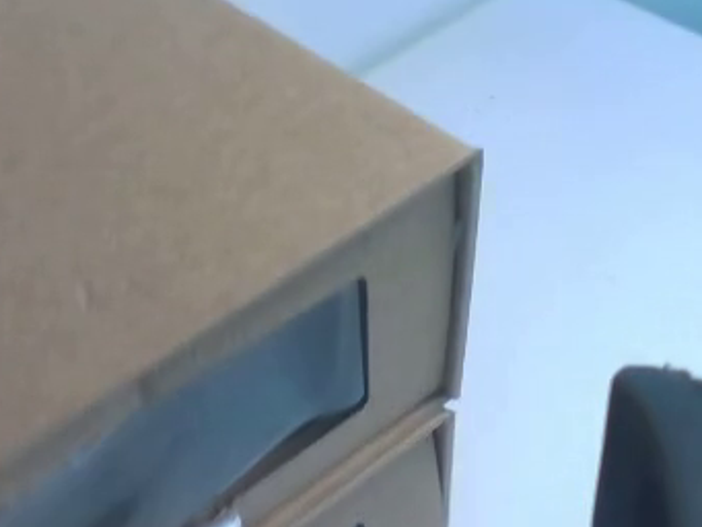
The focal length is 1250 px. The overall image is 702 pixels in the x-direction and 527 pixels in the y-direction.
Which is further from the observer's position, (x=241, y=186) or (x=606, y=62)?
(x=606, y=62)

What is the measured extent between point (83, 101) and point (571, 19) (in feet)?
2.002

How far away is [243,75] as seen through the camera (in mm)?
471

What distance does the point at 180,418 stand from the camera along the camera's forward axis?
0.415 m

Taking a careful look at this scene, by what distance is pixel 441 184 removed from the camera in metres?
0.431

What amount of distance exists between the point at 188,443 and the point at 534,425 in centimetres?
33.0

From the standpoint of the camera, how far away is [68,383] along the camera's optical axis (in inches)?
14.32

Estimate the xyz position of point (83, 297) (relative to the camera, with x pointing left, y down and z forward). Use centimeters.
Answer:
(8.4, 1.1, 39.0)

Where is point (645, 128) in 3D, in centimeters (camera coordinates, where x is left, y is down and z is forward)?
(-20.4, -9.5, 89.4)

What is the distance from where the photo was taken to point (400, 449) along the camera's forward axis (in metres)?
0.519

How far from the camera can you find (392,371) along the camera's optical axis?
1.596ft

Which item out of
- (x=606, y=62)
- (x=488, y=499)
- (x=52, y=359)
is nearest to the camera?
(x=52, y=359)

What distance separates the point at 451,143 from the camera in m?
0.439

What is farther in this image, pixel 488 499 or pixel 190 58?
pixel 488 499

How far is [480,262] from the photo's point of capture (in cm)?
80.8

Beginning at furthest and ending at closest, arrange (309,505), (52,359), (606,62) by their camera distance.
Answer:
(606,62), (309,505), (52,359)

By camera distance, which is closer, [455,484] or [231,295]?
[231,295]

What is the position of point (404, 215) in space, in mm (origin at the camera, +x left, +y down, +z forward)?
(-18, -16, 426)

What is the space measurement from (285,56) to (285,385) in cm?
12.7

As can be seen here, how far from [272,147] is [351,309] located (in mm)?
64

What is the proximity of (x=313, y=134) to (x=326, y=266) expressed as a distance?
0.191 ft

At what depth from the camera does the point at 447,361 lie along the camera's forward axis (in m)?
0.511

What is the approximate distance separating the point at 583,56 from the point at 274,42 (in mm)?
520
